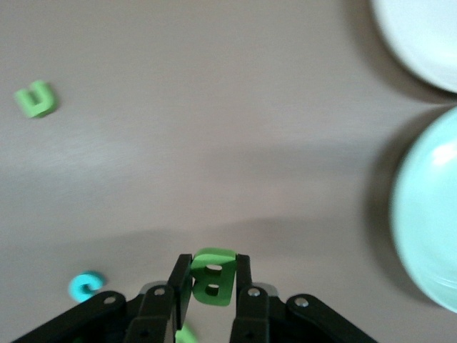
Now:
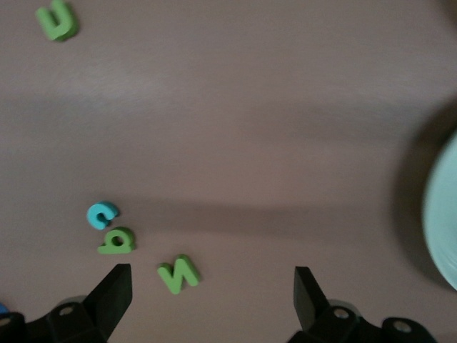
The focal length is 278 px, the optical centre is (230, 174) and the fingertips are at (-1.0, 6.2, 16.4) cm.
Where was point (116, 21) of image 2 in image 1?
[96, 96]
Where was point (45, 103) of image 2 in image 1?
[22, 178]
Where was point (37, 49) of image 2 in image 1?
[14, 127]
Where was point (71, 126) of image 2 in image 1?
[51, 197]
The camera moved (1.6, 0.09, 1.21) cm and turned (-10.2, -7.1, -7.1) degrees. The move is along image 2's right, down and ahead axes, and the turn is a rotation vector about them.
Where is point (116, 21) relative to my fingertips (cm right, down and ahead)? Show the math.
Match in image 1: (96, 96)
Lens distortion: small
With the camera's turn undone = (96, 96) rotated by (10.2, 7.1, 7.1) degrees = (142, 30)
Disparity in x = 142 - 116 = 26 px
Pixels from centre = 142 - 230 = -88 px
Depth = (focal length * move right - pixels from centre * move ahead) / disparity = (278 * 1.6 - (-88) * 1.21) / 26 = (444.8 - (-106.48)) / 26 = 551.28 / 26 = 21.2 cm
Right of the camera ~ -8.9 cm
Down from the camera ~ -11.8 cm
Offset = (right, down, depth) - fingertips = (-8.9, -11.8, 21.2) - (-1.0, 6.2, 16.4) = (-7.9, -18.0, 4.8) cm
Between the fingers? no
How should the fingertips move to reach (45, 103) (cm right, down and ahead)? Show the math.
Match in image 1: (22, 178)
Lens distortion: small
With the camera's turn undone = (22, 178) rotated by (10.2, 7.1, 7.1) degrees = (72, 107)
Disparity in x = 72 - 45 = 27 px
Pixels from centre = 72 - 230 = -158 px
Depth = (focal length * move right - pixels from centre * move ahead) / disparity = (278 * 1.6 - (-158) * 1.21) / 27 = (444.8 - (-191.18)) / 27 = 635.98 / 27 = 23.6 cm
Right of the camera ~ -16.0 cm
Down from the camera ~ -6.1 cm
Offset = (right, down, depth) - fingertips = (-16.0, -6.1, 23.6) - (-1.0, 6.2, 16.4) = (-15.0, -12.3, 7.2) cm
Between the fingers? no
